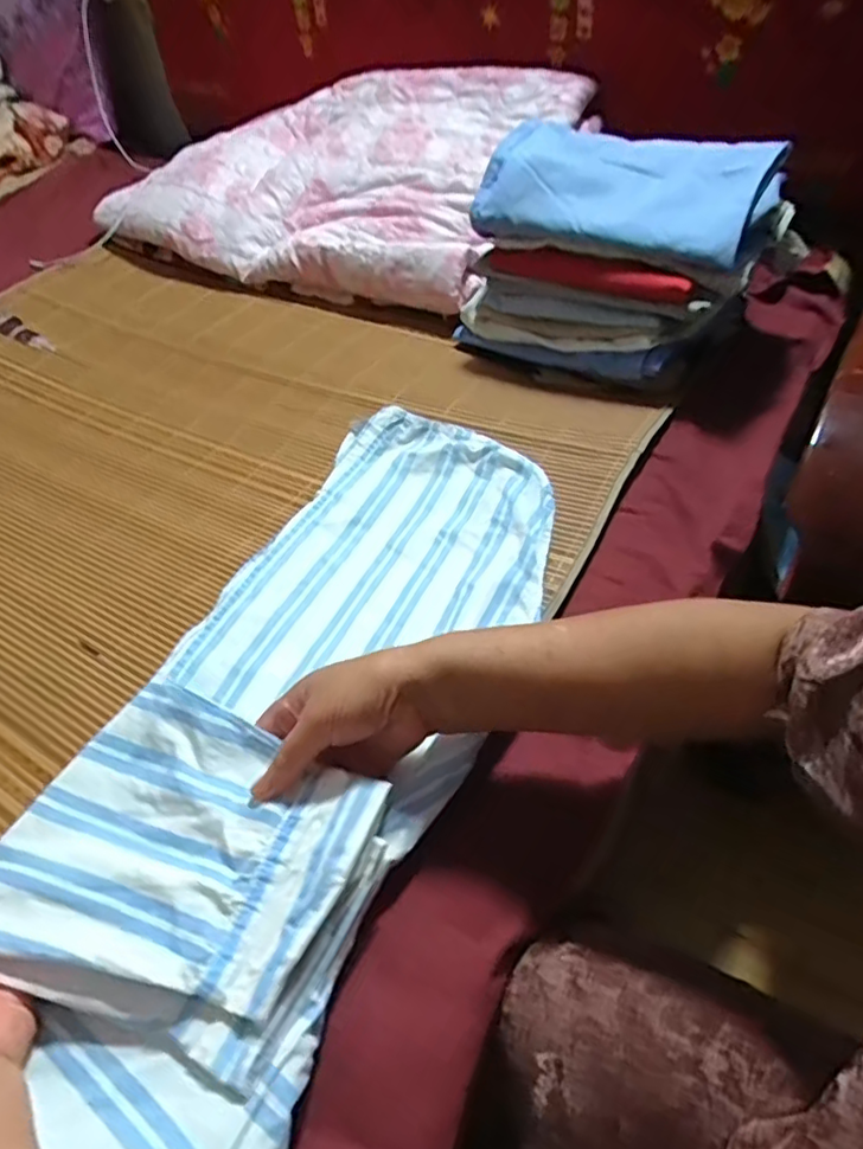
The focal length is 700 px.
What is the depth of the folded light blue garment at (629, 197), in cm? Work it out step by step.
Endpoints: (479, 183), (775, 210)
True size: about 31.5 cm
Apparent size = sqrt((775 - 479)^2 + (210 - 183)^2) = 297 px
Distance from the camera = focal length * true size / apparent size = 700 * 31.5 / 297 = 74.2 cm
